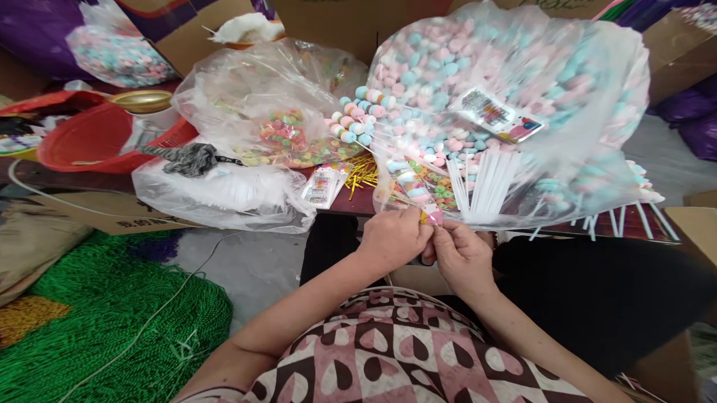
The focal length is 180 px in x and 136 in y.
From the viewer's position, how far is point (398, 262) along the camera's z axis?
8.27 inches

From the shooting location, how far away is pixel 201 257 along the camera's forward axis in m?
0.946

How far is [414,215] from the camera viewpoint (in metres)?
0.224

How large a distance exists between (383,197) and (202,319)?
3.397 ft

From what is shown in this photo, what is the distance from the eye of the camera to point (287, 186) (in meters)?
0.363

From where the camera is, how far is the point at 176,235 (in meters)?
1.020

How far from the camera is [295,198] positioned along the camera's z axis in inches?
12.75

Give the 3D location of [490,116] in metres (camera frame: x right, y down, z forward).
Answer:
(0.235, -0.200, 0.320)

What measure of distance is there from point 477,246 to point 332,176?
293mm

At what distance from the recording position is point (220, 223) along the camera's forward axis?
30.3cm

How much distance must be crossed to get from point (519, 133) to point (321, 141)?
0.361m

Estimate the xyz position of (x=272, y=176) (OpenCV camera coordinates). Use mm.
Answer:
(-175, -66, 361)

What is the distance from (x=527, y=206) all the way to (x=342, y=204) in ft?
1.061

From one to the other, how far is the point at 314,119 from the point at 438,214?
0.321 m

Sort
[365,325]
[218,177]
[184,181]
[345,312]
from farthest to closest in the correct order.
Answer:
[218,177] > [184,181] > [345,312] > [365,325]

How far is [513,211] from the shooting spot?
1.013ft

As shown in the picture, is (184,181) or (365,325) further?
(184,181)

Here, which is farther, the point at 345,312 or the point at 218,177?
the point at 218,177

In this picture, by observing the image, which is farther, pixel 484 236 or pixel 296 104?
pixel 484 236

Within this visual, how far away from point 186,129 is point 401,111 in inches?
18.26

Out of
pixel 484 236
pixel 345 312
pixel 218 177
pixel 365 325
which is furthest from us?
pixel 484 236

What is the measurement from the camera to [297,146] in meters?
0.366

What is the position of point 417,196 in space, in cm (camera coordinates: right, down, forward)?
(7.5, -0.8, 23.0)
